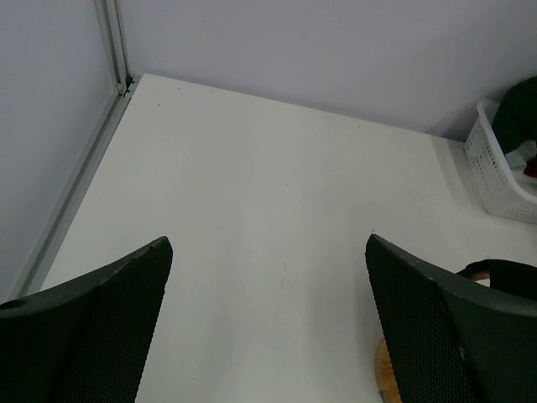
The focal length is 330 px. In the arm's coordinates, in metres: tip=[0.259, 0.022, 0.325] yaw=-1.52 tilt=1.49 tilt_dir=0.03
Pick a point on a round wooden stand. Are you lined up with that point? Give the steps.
Round wooden stand: pixel (387, 384)
Where the gripper would land if lowered vertically: (222, 359)
Error right in the image: about 0.208 m
Error up in the image: about -0.025 m
Image right, in the arm's axes = (cos(yaw), sin(yaw)) = (cos(-1.52), sin(-1.52)) = (0.051, -0.999)
Image up, in the arm's axes = (-sin(yaw), cos(yaw)) = (0.999, 0.051)
Move = error right * image right + error up * image up = 0.208 * (0.051, -0.999) + (-0.025) * (0.999, 0.051) = (-0.014, -0.209) m
New position = tip + move = (0.259, 0.022) + (-0.014, -0.209) = (0.245, -0.187) m
Distance to move = sqrt((-0.014)^2 + (-0.209)^2) = 0.209 m
Lined up (within 0.02 m)? 0.209 >= 0.02, so no
